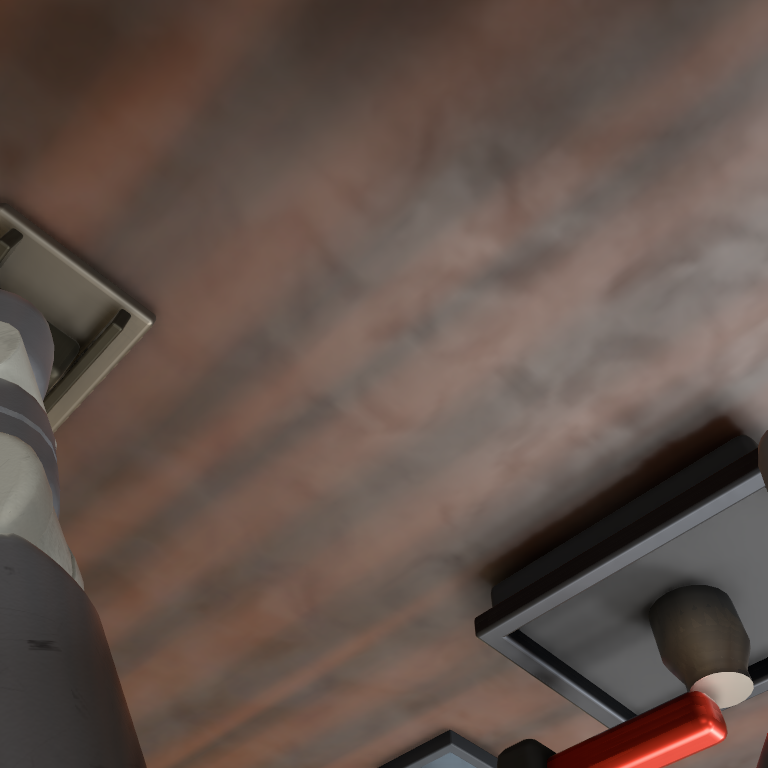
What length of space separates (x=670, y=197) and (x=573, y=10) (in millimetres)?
60

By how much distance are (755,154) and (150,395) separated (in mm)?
205

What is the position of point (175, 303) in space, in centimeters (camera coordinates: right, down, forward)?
(-6.7, -2.6, 23.7)

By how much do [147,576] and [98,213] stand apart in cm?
16.1

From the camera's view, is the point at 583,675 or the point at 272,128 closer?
the point at 272,128

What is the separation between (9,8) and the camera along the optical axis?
0.190 meters

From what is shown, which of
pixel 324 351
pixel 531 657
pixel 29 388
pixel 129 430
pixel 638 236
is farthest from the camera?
pixel 531 657

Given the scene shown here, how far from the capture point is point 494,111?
7.94 inches

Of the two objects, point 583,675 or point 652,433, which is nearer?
point 652,433

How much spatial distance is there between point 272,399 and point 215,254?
5.6 cm

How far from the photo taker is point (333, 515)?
28.8 centimetres

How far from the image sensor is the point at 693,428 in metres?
0.260

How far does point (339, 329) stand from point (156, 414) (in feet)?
0.248

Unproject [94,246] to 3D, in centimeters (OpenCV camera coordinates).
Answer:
(-8.9, -4.2, 22.7)

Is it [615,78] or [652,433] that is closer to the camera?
[615,78]

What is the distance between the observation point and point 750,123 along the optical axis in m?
0.202

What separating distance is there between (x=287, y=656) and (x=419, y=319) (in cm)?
18.6

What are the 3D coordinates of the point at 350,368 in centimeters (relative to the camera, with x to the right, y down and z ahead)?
(-1.1, -0.5, 25.0)

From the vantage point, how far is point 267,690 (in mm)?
354

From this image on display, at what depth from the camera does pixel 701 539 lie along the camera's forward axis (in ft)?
0.872

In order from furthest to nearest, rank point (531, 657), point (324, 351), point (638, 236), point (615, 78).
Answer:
point (531, 657) > point (324, 351) > point (638, 236) > point (615, 78)

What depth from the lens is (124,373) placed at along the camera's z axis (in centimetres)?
25.3

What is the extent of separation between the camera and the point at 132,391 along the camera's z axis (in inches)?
10.12
